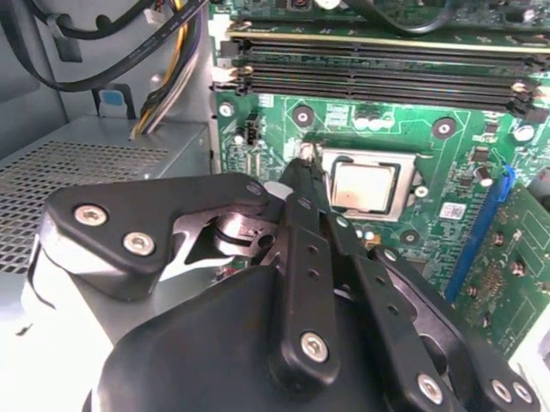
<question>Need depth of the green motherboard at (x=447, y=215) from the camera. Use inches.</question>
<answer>8.2</answer>
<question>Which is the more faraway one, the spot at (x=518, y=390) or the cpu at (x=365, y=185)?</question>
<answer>cpu at (x=365, y=185)</answer>
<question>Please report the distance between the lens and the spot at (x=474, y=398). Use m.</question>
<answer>0.079</answer>
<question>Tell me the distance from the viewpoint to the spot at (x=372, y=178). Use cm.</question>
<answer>19.7</answer>
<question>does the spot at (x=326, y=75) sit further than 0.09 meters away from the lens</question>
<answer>yes</answer>
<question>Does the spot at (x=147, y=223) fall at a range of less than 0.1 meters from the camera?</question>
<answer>yes</answer>
